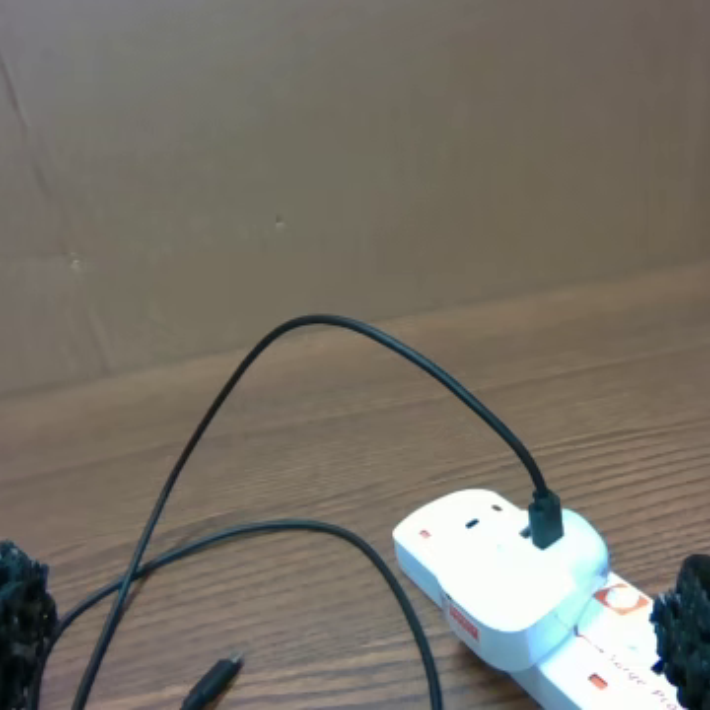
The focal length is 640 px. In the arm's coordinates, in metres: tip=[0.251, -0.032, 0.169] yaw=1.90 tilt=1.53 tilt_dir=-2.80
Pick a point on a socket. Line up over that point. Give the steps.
Socket: pixel (509, 574)
Going straight down, the gripper lands: below the image
Gap right in the image ≈ 0.037 m
Gap up in the image ≈ 0.118 m
Image right, in the arm's axes = (cos(yaw), sin(yaw)) = (cos(1.90), sin(1.90)) = (-0.323, 0.946)
Image up, in the arm's axes = (-sin(yaw), cos(yaw)) = (-0.946, -0.323)
Move = gap right · image right + gap up · image up = 0.037 · (-0.323, 0.946) + 0.118 · (-0.946, -0.323) = (-0.124, -0.003) m
Target = tip + move = (0.251, -0.032) + (-0.124, -0.003) = (0.127, -0.035) m
Distance to move = √((-0.124)² + (-0.003)²) = 0.124 m
Lined up before the move (within 0.02 m)? 0.124 ≥ 0.02, so no
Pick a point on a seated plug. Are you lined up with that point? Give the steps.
Seated plug: pixel (547, 521)
Going straight down, the gripper lands: below the image
Gap right in the image ≈ 0.055 m
Gap up in the image ≈ 0.131 m
Image right, in the arm's axes = (cos(yaw), sin(yaw)) = (cos(1.90), sin(1.90)) = (-0.323, 0.946)
Image up, in the arm's axes = (-sin(yaw), cos(yaw)) = (-0.946, -0.323)
Move = gap right · image right + gap up · image up = 0.055 · (-0.323, 0.946) + 0.131 · (-0.946, -0.323) = (-0.142, 0.010) m
Target = tip + move = (0.251, -0.032) + (-0.142, 0.010) = (0.109, -0.022) m
Distance to move = √((-0.142)² + 0.010²) = 0.142 m
Lined up (within 0.02 m)? 0.142 ≥ 0.02, so no
